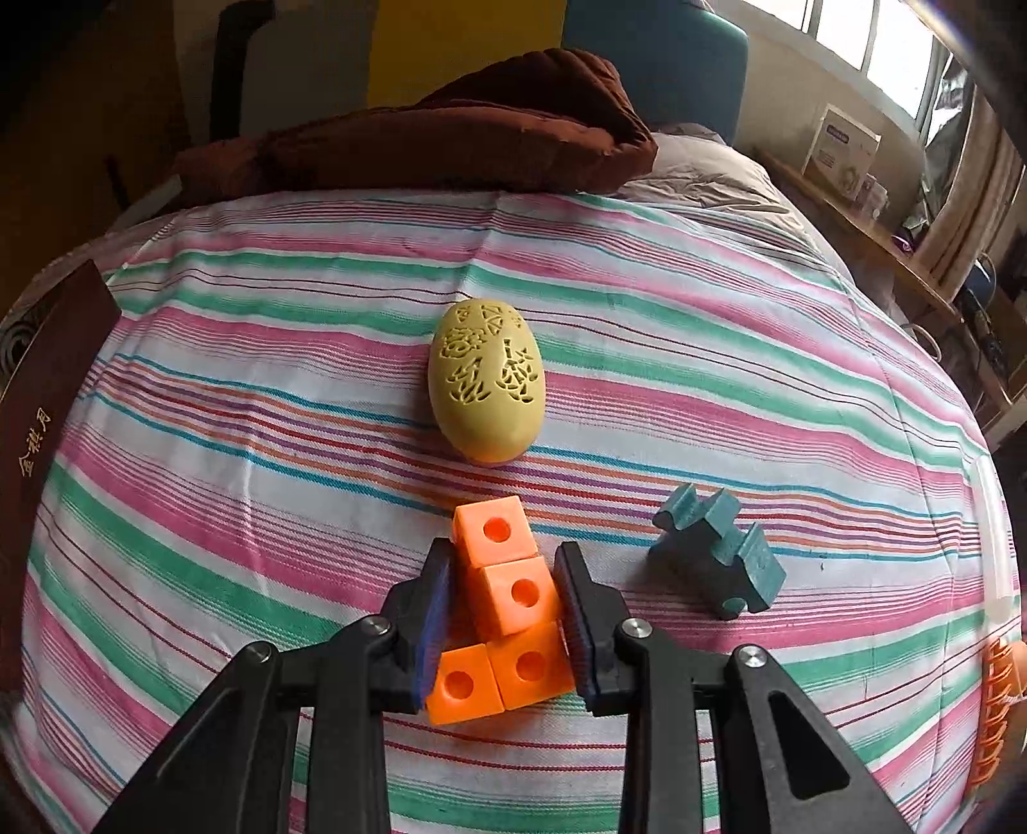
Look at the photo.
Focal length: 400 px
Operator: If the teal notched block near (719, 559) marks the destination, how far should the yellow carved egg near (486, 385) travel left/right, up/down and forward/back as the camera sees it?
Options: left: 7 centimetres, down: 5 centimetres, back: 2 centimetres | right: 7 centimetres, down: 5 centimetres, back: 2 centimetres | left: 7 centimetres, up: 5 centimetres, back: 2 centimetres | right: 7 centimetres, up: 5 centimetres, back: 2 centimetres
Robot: right: 7 centimetres, down: 5 centimetres, back: 2 centimetres
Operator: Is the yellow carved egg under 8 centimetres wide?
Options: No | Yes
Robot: Yes
